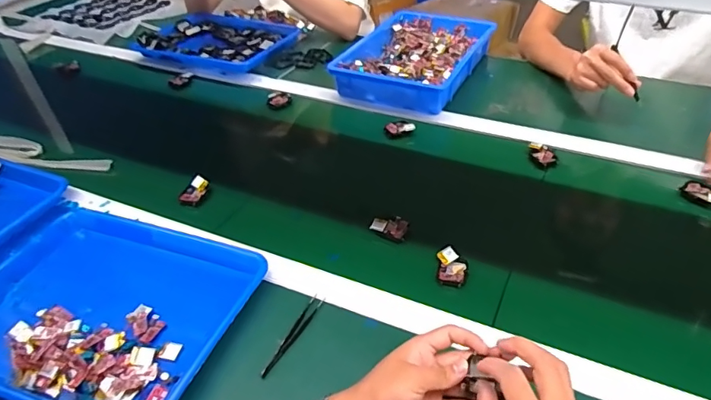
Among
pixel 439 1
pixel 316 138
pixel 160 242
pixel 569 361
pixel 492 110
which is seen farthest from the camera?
pixel 439 1

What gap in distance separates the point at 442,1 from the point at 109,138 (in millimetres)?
1937

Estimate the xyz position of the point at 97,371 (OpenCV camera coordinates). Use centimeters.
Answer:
(-26.7, 18.0, 51.3)

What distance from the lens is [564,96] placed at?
0.921 meters

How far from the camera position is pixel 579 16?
3.281ft

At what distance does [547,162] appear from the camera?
2.423 feet

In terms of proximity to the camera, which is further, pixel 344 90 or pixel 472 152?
pixel 344 90

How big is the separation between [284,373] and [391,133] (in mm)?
457

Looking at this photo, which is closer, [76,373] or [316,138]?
[76,373]

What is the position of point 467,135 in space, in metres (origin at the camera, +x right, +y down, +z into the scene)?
(0.194, -0.110, 0.804)

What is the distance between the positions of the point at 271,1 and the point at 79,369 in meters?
1.042

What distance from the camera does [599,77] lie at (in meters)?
0.789

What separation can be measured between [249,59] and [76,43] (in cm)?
49.4

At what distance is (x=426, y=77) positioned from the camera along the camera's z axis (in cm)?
91.6

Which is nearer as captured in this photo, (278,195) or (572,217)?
(572,217)

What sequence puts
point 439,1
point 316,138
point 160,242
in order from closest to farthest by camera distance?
point 160,242
point 316,138
point 439,1

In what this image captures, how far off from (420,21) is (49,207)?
81.4 cm

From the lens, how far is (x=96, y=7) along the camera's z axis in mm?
1360

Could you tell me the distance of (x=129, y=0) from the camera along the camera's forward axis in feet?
4.593

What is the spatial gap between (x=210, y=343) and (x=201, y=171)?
968mm

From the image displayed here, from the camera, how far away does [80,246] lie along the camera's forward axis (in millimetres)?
675

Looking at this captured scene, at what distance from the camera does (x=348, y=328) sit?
55.6 cm

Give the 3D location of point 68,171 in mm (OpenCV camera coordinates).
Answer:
(-469, -45, 829)
